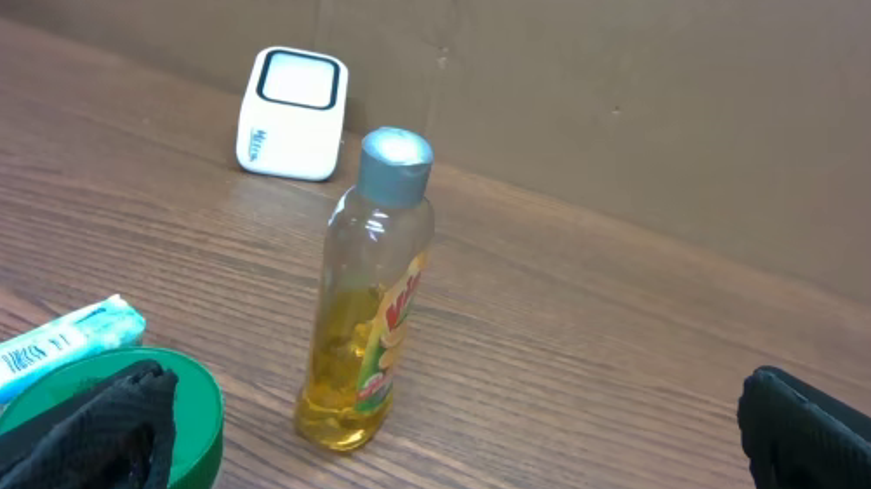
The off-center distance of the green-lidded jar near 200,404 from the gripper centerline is 0.094 metres left.
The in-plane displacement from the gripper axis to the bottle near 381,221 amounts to 0.039 metres left and 0.042 metres down.
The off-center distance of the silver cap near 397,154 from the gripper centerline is 0.032 metres left.
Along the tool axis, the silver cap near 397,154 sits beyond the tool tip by 0.146 metres.
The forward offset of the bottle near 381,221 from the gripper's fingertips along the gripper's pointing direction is 0.139 metres.
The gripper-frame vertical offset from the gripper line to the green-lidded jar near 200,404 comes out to 0.079 metres down.
